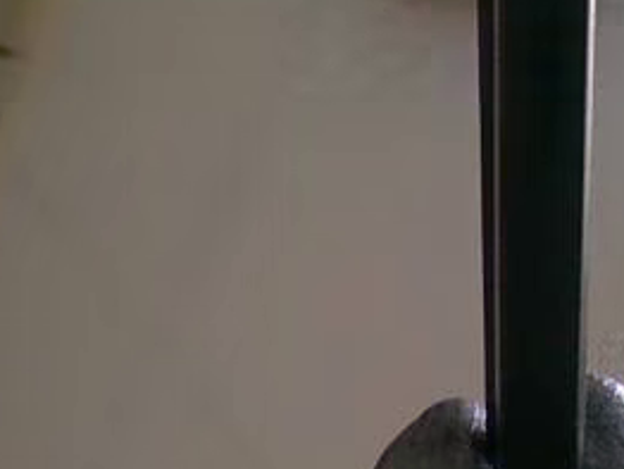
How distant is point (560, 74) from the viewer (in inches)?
2.82

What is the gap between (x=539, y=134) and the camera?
72 mm

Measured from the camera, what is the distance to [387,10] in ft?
1.333

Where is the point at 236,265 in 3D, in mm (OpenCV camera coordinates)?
(-35, 15, 467)

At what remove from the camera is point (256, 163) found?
0.466 m

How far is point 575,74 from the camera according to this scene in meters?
0.071

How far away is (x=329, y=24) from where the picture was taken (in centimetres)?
43.5

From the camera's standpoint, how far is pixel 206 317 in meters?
0.480

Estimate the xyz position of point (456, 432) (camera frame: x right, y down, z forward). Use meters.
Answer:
(0.012, 0.017, 0.082)

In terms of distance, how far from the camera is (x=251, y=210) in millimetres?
464

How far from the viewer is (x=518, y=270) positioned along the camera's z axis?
0.237 ft
